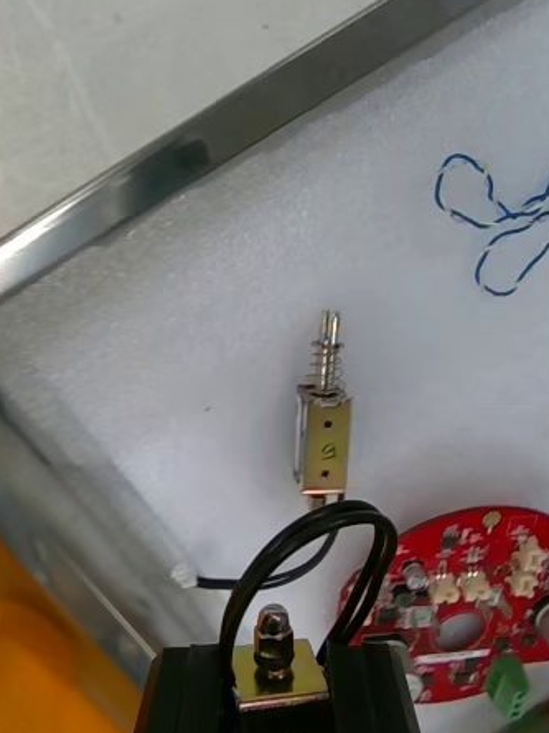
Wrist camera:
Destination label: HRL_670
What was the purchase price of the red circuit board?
The photo does not show what the red circuit board cost.
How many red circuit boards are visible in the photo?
One.
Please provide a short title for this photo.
Electronic Components in a Metal Tray
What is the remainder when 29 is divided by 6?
The remainder is 5.
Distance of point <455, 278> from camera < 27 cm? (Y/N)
Y
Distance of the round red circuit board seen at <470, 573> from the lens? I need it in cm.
21.4 cm
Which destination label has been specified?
The specified destination label is HRL_670.
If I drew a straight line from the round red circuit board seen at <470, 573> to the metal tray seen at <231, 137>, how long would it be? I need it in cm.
15.6 cm
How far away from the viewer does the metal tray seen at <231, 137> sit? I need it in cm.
15.0 cm
